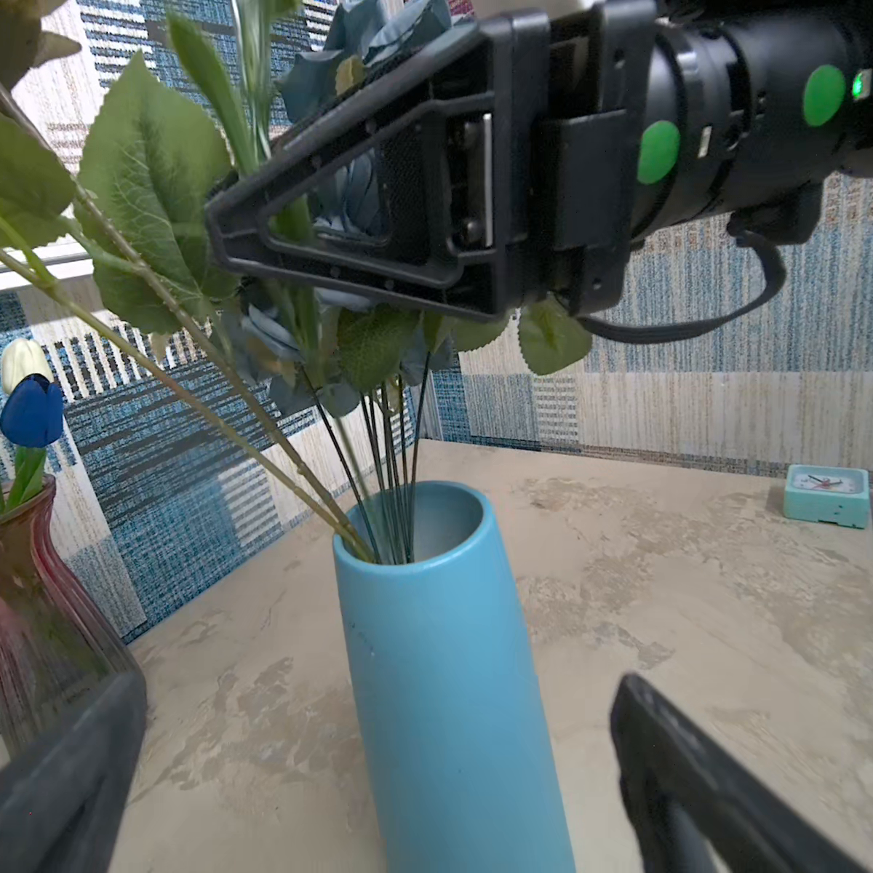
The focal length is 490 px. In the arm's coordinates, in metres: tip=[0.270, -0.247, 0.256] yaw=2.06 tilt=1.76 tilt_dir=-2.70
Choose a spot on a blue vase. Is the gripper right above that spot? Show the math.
Blue vase: at (444, 681)
Where the gripper would land: below the picture
Gap right in the picture ~ 0.014 m
Gap up in the picture ~ 0.075 m
Picture right, in the arm's axes = (cos(yaw), sin(yaw)) = (cos(2.06), sin(2.06)) = (-0.470, 0.883)
Picture up, in the arm's axes = (-sin(yaw), cos(yaw)) = (-0.883, -0.470)
Move = gap right * picture right + gap up * picture up = 0.014 * (-0.470, 0.883) + 0.075 * (-0.883, -0.470) = (-0.073, -0.023) m
Target = tip + move = (0.270, -0.247) + (-0.073, -0.023) = (0.197, -0.270) m
Distance to move = sqrt((-0.073)**2 + (-0.023)**2) = 0.077 m
Lined up (within 0.02 m)? 0.077 >= 0.02, so no
